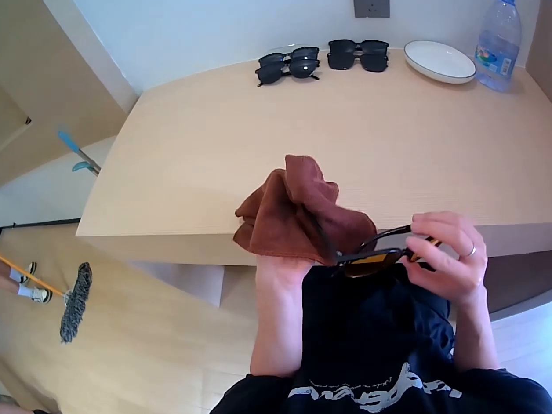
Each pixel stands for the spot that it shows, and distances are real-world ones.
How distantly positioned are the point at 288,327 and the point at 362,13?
24.92 inches

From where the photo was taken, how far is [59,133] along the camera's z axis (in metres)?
0.63

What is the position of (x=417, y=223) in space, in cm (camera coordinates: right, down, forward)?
(13.9, 1.4, 23.9)

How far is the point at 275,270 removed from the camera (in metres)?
0.28

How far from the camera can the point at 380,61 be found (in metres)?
0.50

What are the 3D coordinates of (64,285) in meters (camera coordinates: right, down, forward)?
(-1.450, 0.511, 1.369)

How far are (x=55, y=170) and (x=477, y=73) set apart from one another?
69.49 inches

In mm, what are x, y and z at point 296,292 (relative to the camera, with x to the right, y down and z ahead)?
(23, 96, 294)

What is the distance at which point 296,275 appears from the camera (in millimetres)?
283

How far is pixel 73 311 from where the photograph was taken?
46.60 inches

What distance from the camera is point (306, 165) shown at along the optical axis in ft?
0.80

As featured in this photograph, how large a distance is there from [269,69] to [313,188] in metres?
0.42

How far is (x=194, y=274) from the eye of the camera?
32.80 inches

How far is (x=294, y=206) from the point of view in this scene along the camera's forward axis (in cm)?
28.5

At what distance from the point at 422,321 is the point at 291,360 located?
26.0cm

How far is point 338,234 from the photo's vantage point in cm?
24.9

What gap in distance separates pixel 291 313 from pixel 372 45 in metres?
0.58
